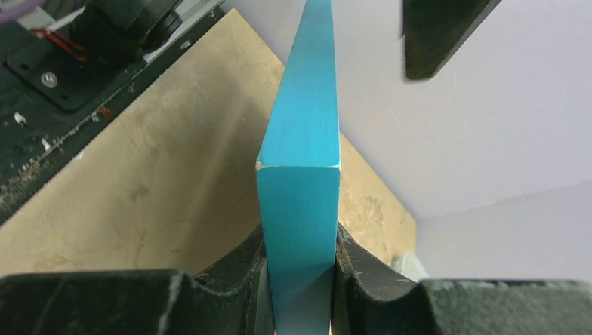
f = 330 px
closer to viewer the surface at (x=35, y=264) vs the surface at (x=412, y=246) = surface at (x=35, y=264)
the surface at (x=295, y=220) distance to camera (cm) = 9
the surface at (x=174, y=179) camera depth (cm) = 41
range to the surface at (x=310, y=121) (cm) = 9
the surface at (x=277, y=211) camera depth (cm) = 9
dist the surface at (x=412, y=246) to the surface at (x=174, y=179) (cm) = 64
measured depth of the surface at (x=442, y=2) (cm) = 13
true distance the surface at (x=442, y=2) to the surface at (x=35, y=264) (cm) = 36
